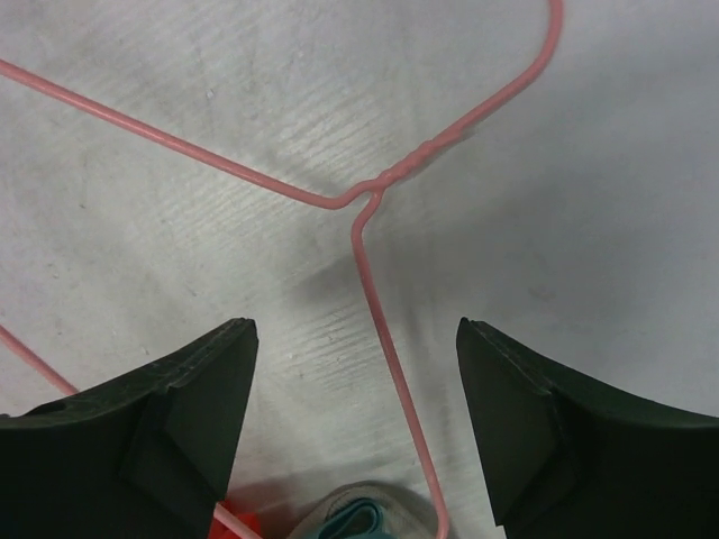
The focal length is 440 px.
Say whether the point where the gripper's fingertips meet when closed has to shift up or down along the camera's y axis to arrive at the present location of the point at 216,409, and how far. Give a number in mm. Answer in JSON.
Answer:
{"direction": "down", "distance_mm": 17}

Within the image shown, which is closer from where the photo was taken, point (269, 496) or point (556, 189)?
point (556, 189)

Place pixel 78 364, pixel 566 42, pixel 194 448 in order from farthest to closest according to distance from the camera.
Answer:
pixel 78 364 → pixel 566 42 → pixel 194 448

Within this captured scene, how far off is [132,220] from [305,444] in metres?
0.124

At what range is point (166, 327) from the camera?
7.66 inches

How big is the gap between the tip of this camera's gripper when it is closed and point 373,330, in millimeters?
35

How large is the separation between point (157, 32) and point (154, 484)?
15.7 cm

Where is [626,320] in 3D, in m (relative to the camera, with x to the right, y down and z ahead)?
(0.103, 0.020, 0.168)

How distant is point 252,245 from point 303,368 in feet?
0.188

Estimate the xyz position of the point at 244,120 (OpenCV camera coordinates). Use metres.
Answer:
(-0.043, -0.056, 0.168)

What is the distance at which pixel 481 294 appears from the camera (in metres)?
0.173

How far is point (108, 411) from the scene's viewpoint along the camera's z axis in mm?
70

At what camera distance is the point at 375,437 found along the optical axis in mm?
195

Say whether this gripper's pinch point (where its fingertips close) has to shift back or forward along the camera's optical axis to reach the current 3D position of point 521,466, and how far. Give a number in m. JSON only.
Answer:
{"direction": "back", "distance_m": 0.059}

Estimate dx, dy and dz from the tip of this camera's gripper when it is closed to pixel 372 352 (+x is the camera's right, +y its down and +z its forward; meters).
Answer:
(0.009, 0.016, 0.036)

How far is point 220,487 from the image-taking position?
116 millimetres

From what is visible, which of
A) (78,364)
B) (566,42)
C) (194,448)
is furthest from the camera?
(78,364)

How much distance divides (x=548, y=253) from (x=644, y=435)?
0.124 metres

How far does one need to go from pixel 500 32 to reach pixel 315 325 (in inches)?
5.06

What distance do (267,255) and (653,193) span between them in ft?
0.476

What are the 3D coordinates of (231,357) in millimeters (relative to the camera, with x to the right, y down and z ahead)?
(-36, 25, 125)

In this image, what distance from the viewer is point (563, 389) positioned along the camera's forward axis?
8.3 cm

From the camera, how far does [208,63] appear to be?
0.538 ft

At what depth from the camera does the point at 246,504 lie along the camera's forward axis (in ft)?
0.702

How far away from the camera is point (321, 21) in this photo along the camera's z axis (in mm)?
155

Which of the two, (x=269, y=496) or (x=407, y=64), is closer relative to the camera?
(x=407, y=64)
